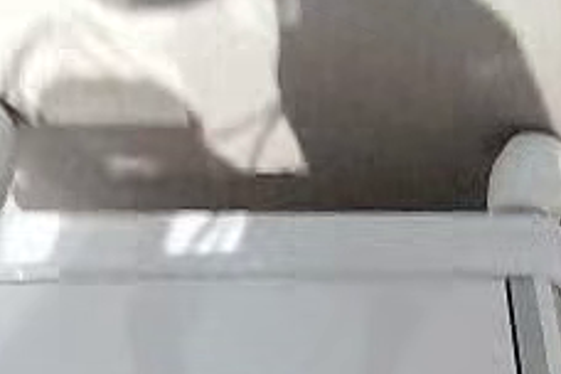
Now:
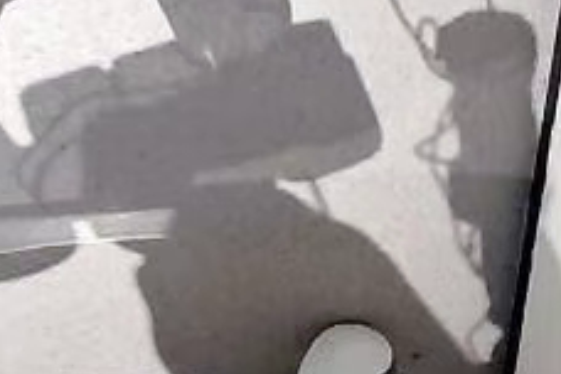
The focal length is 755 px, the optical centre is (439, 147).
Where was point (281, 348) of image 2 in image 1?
[474, 144]
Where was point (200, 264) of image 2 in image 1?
[406, 56]
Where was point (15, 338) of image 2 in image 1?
[238, 108]
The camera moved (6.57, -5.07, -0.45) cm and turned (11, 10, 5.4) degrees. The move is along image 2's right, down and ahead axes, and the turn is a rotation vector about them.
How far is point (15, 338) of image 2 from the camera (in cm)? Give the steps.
In image 1: (238, 108)
Lens distortion: too large to triangulate
Estimated depth ≈ 71.8 cm
